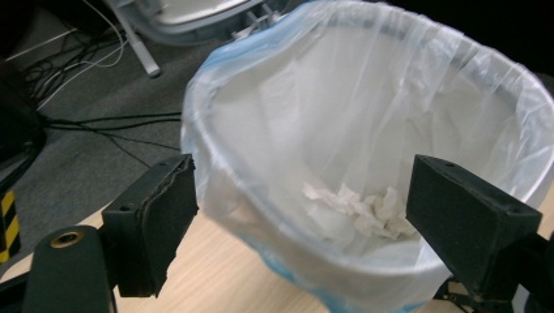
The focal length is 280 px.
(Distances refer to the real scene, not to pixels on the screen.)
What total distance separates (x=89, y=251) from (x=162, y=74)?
5.397 feet

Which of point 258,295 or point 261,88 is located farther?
point 258,295

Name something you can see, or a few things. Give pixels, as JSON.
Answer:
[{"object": "clear liner bag", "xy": [366, 98]}]

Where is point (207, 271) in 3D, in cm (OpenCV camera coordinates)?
(-8.9, 15.1, 36.6)

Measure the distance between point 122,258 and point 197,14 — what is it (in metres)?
0.180

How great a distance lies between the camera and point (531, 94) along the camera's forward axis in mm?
168

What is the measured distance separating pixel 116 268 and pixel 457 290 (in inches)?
14.72

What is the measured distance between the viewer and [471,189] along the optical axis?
2.81 inches

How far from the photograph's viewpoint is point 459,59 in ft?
0.651

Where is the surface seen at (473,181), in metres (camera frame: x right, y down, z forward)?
(0.053, 0.007, 0.075)

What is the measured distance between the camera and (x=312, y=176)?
34.8 centimetres

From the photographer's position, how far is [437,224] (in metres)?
0.084

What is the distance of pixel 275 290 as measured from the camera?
1.132 ft

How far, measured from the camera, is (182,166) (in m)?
0.089

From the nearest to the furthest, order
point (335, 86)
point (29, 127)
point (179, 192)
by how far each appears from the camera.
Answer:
point (179, 192), point (335, 86), point (29, 127)

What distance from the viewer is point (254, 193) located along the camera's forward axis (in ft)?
0.494

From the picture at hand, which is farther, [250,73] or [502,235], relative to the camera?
[250,73]

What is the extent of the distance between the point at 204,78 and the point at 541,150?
0.682 feet
